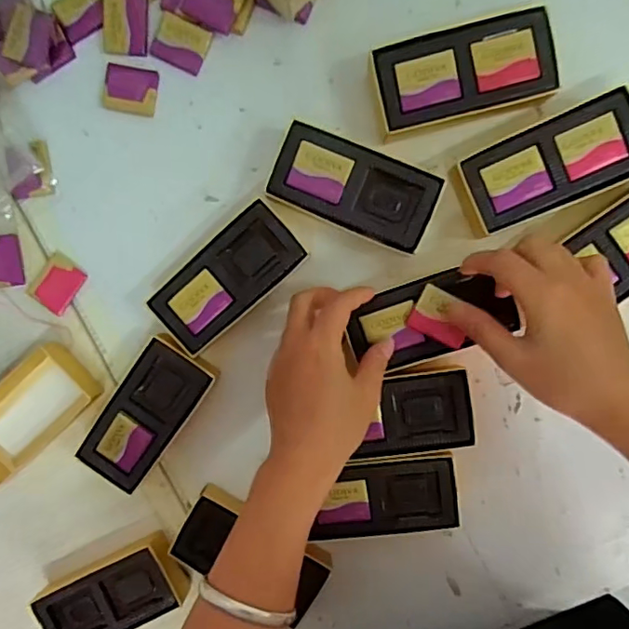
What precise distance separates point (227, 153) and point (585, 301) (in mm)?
263

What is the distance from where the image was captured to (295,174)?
0.387 metres

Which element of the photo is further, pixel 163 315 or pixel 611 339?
pixel 163 315

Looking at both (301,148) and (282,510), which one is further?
(301,148)

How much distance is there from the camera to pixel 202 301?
1.278 feet

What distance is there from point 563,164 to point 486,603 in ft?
1.085

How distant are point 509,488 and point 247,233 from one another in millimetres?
277

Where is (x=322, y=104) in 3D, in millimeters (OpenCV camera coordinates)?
(4, -153, 416)

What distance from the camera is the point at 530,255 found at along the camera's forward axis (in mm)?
348

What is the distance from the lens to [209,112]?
415mm

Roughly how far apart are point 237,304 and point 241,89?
16.0cm

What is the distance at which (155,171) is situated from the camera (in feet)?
1.374

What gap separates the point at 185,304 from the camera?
15.42 inches

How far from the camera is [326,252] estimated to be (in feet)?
1.377

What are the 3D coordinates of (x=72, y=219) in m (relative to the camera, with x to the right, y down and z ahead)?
(-0.191, -0.074, 0.420)

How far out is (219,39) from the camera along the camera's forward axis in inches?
16.05

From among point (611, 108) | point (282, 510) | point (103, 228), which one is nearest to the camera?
point (282, 510)

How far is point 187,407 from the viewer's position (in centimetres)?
39.7

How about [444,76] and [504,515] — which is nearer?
[444,76]

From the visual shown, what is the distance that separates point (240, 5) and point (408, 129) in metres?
0.150

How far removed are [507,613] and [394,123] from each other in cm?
37.9

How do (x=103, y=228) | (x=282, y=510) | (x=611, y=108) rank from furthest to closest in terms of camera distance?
(x=103, y=228) > (x=611, y=108) > (x=282, y=510)

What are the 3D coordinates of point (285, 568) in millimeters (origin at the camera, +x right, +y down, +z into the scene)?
(-17, 144, 300)
